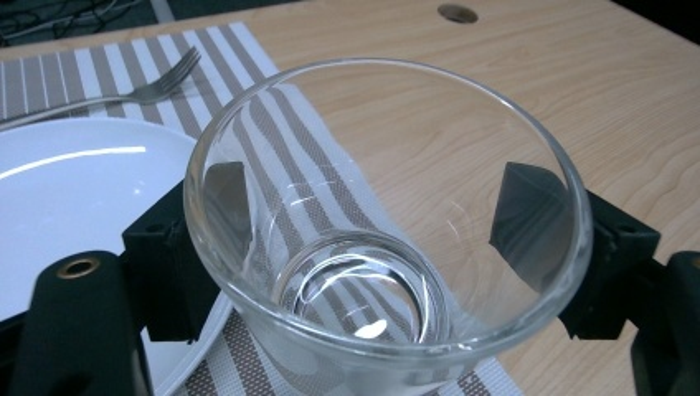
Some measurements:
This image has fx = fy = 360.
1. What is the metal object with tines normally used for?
It is used for picking up and eating food.
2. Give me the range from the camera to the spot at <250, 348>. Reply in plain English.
I'd estimate 17.6 centimeters.
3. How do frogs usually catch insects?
Frogs usually catch insects by flicking out their sticky tongues.
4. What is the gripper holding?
A clear drinking glass
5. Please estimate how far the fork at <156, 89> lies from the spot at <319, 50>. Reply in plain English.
Just about 15.2 centimeters.
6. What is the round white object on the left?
A plate
